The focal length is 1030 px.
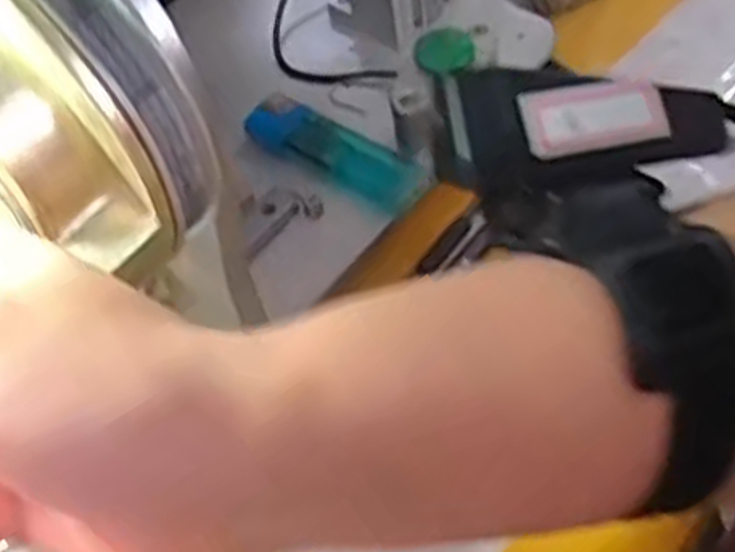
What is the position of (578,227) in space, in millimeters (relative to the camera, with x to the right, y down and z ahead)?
(51, -12, 246)

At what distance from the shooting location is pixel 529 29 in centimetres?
44.1

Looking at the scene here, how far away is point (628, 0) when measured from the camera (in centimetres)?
53.3

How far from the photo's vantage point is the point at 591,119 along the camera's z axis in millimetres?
247

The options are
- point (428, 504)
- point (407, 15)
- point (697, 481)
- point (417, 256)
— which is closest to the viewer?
point (428, 504)

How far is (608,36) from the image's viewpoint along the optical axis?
1.782ft

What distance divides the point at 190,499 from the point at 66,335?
1.52 inches

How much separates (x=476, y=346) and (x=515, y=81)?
0.071 meters

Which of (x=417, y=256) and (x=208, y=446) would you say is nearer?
(x=208, y=446)

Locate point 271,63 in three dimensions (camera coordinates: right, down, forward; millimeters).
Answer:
(-41, -91, 446)

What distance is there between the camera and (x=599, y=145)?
246mm

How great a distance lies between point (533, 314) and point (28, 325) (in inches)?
4.00

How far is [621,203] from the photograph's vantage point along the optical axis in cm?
24.9

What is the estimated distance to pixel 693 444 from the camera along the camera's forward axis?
0.233 metres

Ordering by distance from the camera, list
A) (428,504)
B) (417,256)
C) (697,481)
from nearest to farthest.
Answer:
(428,504), (697,481), (417,256)

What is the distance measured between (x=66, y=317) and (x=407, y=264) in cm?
19.5

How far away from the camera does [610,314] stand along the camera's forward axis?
22.4 centimetres

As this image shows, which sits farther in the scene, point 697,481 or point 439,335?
point 697,481

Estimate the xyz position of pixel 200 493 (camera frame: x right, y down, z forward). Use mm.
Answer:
(-31, 41, 198)

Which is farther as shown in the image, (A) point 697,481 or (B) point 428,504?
(A) point 697,481

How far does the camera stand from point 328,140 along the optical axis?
0.398 metres

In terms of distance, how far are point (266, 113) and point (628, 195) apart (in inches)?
7.72
